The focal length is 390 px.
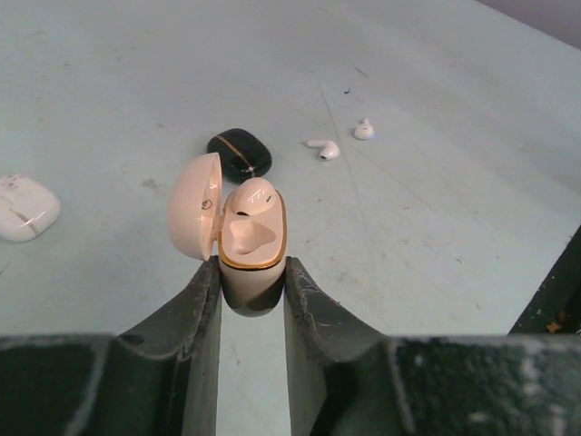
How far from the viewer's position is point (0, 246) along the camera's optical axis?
257mm

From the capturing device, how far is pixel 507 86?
488mm

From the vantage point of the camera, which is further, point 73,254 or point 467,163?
point 467,163

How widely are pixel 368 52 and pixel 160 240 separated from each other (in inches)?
14.03

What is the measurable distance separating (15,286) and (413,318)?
0.888ft

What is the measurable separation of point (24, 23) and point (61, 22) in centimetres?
3.9

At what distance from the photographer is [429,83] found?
0.47 metres

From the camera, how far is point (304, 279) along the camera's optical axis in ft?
0.39

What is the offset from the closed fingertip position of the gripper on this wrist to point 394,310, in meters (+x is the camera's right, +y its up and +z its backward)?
(0.086, -0.047, -0.133)

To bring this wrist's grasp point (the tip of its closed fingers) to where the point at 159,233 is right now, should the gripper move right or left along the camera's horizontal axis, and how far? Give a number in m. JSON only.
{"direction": "left", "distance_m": 0.085}

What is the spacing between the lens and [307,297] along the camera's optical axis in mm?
102

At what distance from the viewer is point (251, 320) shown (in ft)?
0.85

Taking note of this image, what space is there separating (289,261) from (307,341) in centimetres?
6.3

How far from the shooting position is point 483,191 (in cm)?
37.0

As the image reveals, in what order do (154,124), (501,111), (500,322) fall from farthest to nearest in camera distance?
1. (501,111)
2. (154,124)
3. (500,322)

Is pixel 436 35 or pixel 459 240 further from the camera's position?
pixel 436 35

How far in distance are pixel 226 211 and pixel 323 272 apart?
16.6 centimetres

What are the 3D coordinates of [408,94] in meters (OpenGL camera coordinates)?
(0.131, 0.138, -0.446)

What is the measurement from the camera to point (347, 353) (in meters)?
0.07

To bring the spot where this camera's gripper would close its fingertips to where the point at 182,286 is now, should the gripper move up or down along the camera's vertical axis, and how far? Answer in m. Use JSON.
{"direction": "down", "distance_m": 0.029}

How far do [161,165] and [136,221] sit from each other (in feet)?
0.20

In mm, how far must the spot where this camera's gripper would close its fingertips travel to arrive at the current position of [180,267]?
140

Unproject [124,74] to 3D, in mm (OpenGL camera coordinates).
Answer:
(-172, 149, -390)

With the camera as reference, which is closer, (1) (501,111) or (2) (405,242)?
(2) (405,242)

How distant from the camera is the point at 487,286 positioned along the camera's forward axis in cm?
30.8

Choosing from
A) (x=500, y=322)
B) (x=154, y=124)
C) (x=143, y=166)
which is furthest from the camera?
(x=154, y=124)

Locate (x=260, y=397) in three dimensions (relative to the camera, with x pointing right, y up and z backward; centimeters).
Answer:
(-1.9, -10.7, -23.1)
